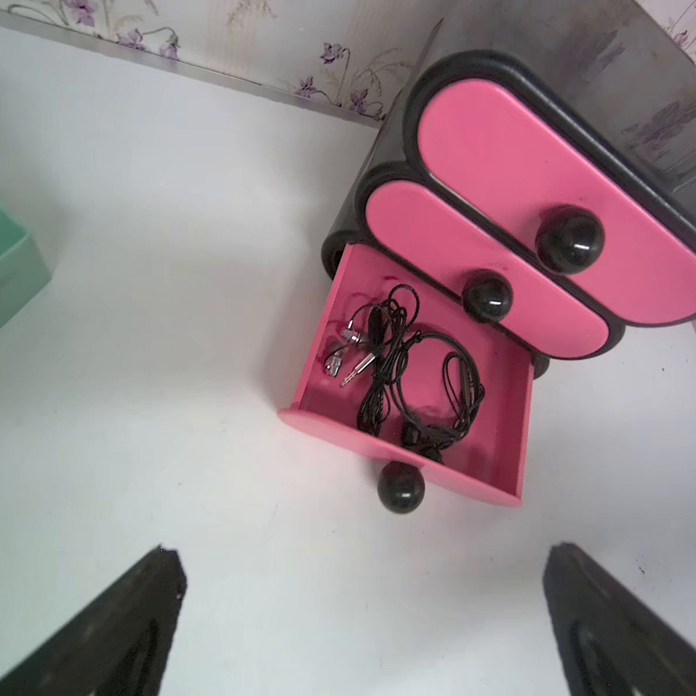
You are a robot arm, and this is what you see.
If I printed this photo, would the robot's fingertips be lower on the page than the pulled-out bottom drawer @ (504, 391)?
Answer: Yes.
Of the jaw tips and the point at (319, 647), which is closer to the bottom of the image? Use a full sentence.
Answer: The point at (319, 647) is nearer the bottom of the image than the jaw tips.
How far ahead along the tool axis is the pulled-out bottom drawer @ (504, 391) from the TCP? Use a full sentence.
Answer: Looking down the gripper's axis, the fingertips are behind the pulled-out bottom drawer @ (504, 391) by 0.21 m.
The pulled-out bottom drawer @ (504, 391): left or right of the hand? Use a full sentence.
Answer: Relative to the end effector, the pulled-out bottom drawer @ (504, 391) falls on the right.
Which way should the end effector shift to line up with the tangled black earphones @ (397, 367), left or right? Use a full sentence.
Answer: To line up with the tangled black earphones @ (397, 367), the gripper must shift right.
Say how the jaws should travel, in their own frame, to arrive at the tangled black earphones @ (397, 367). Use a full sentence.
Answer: The TCP reaches the tangled black earphones @ (397, 367) after a tool-frame translation of 0.02 m right, 0.05 m down and 0.18 m forward.
